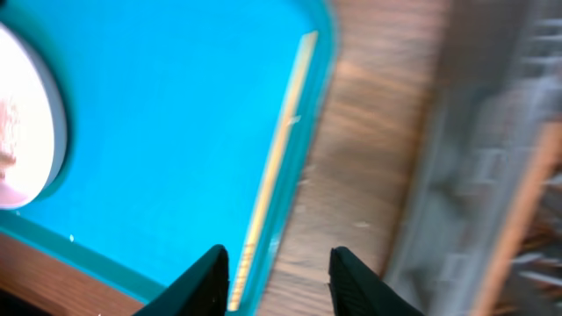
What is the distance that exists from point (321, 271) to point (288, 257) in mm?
29

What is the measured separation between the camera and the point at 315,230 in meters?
0.226

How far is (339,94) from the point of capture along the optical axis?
199 mm

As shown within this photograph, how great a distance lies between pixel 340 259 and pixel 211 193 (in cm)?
17.8

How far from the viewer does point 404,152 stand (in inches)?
7.68

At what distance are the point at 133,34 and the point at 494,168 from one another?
281 millimetres

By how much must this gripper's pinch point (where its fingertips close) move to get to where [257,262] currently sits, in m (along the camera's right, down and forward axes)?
(-0.017, 0.055, 0.147)

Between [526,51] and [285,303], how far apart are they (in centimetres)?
25.0

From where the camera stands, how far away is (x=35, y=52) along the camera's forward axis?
0.253 metres

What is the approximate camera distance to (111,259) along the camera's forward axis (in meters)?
0.294

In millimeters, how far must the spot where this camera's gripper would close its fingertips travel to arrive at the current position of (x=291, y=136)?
126

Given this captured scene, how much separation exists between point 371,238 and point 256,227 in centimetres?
9.1

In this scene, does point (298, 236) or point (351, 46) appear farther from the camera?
point (298, 236)

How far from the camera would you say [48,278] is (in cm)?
33.4

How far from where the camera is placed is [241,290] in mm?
252

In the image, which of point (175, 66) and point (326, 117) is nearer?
point (326, 117)

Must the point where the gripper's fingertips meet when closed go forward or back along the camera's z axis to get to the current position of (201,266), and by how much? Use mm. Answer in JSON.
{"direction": "back", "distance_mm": 19}

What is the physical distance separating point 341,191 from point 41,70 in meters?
0.273

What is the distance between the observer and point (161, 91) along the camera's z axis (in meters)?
0.234

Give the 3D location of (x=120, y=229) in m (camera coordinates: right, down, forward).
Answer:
(-0.156, 0.072, 0.280)

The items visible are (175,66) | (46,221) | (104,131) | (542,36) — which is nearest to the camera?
(542,36)

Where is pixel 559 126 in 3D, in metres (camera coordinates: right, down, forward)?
(0.164, -0.017, 0.165)

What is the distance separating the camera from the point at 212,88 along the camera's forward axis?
221 mm

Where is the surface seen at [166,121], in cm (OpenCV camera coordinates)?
(-9.4, -3.0, 23.9)

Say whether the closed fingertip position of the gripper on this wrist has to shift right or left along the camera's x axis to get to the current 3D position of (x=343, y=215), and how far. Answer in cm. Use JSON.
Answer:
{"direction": "right", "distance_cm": 5.0}

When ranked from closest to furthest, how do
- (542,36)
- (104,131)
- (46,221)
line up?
(542,36)
(104,131)
(46,221)
